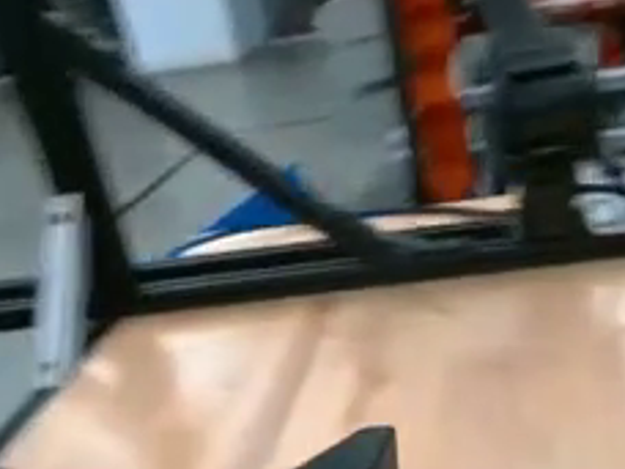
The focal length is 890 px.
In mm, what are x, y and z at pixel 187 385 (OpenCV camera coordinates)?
(-82, 105, 635)

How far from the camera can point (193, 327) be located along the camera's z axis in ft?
2.406

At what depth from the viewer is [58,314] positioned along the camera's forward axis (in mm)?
709

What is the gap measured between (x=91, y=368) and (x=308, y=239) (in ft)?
0.694

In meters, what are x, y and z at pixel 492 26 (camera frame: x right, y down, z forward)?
(0.142, -0.163, 0.691)

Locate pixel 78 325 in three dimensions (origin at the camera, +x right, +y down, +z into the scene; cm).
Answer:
(-17.1, 7.0, 71.5)

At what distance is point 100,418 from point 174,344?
0.331ft

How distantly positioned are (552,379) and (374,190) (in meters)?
2.653

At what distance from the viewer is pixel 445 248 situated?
71.0 centimetres

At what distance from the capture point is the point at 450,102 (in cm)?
277.8

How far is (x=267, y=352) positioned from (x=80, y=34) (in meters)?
0.270

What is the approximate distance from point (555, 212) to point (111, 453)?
0.365 m

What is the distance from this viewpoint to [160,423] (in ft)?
1.944

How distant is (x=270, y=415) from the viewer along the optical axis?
22.42 inches

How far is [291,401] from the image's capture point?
57.8 centimetres

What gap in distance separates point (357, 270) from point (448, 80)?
2.123 meters

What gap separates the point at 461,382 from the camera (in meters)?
0.548

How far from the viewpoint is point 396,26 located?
2752 millimetres
